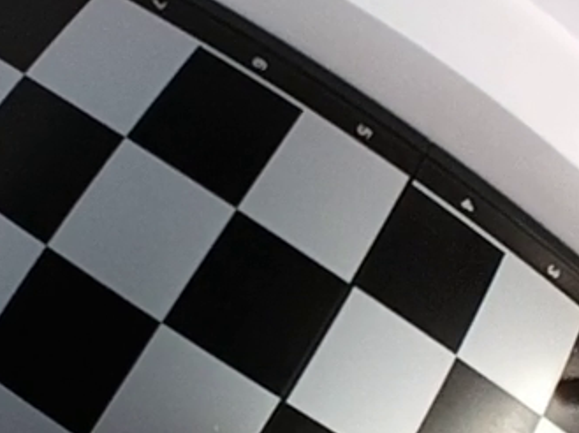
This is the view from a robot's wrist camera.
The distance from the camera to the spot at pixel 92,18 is 0.143 meters.
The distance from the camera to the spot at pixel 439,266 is 0.146 meters.
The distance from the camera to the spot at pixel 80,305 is 0.124 meters.
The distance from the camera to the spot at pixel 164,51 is 0.144 meters.
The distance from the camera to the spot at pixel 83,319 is 0.123 meters.
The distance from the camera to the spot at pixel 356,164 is 0.148 meters.
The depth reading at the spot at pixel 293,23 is 0.147 meters.
